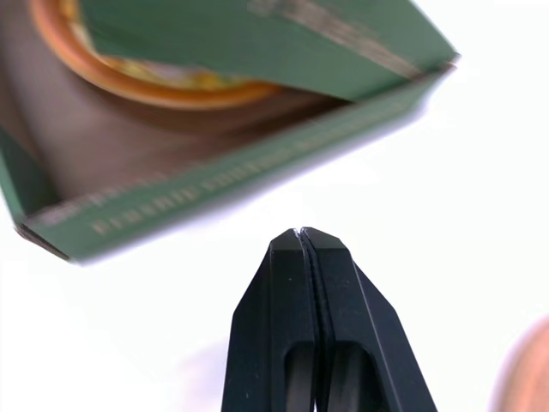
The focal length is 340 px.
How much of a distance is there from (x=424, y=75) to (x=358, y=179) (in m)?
0.065

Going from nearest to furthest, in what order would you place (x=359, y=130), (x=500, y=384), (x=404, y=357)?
1. (x=404, y=357)
2. (x=500, y=384)
3. (x=359, y=130)

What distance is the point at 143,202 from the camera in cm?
13.4

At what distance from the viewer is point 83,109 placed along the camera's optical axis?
180mm

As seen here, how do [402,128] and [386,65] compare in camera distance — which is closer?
[386,65]

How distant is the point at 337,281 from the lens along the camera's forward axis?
6.8 centimetres

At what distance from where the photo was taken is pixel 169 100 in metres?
0.176

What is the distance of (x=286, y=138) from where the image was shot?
0.153m

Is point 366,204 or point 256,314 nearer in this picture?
point 256,314

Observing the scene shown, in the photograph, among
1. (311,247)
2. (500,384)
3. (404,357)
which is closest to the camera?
(404,357)

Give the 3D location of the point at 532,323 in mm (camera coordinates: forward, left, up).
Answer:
(167, -128, -57)

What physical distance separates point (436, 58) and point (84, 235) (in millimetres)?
183

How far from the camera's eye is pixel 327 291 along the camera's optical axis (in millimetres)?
66

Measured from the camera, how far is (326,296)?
0.214 feet

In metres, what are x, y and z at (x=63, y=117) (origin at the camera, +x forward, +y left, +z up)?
(0.177, 0.112, 0.048)

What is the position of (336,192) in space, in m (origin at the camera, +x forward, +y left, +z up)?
(0.186, -0.034, 0.008)

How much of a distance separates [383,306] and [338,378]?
0.053 ft

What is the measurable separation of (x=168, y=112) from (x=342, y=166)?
0.101 metres

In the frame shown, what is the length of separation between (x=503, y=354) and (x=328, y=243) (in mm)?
137

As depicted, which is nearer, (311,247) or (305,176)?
(311,247)

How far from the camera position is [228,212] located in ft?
0.564

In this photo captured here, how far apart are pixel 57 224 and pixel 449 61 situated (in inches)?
7.86

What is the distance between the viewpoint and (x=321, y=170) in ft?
0.623
